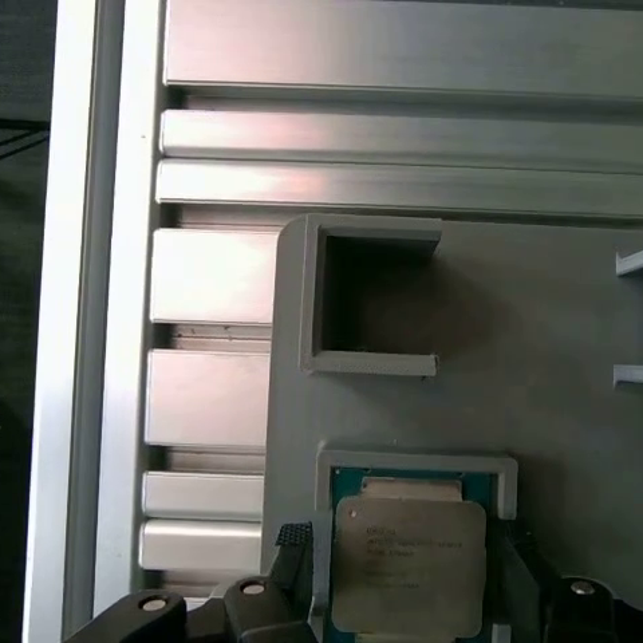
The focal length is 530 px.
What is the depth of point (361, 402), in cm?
16.5
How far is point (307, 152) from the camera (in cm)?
17.5
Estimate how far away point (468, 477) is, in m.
0.154
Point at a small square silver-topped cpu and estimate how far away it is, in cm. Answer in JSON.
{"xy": [407, 556], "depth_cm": 14.7}
